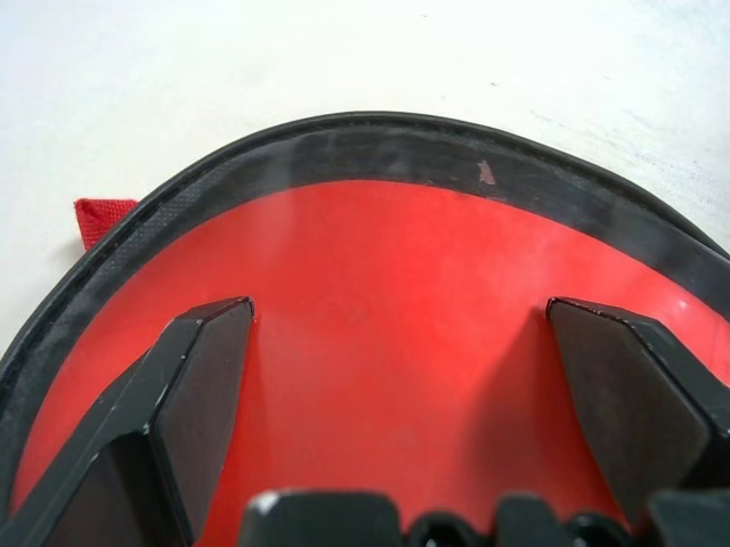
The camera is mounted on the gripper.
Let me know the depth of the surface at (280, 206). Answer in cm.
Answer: approx. 12.0 cm
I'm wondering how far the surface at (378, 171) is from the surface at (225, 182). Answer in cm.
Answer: approx. 4.2 cm
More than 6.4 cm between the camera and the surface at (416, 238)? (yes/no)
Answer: yes
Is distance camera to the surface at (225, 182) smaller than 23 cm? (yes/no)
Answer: yes
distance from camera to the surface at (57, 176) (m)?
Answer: approx. 0.136 m
